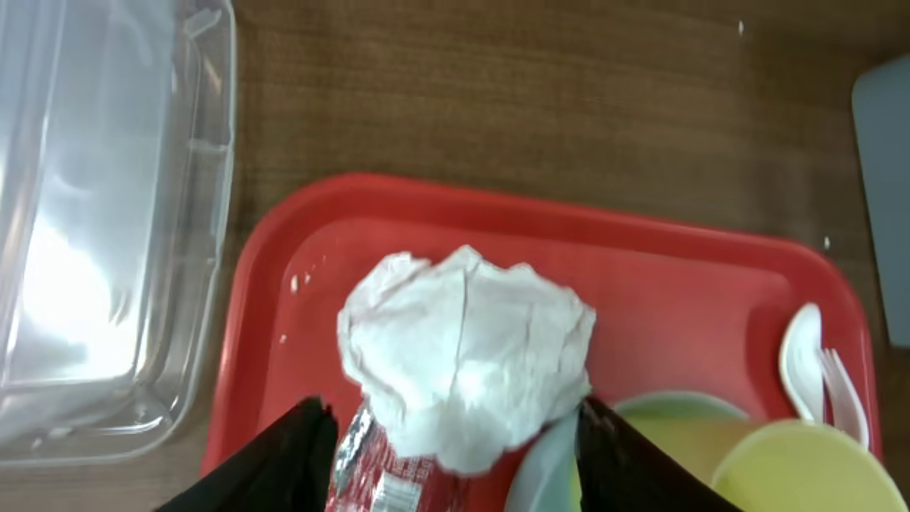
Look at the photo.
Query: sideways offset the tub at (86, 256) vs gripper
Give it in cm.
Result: 13.7 left
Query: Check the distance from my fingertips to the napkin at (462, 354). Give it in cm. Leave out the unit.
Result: 6.7
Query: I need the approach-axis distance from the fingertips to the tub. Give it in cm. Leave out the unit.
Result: 8.2
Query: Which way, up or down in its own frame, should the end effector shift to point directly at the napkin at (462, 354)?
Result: down
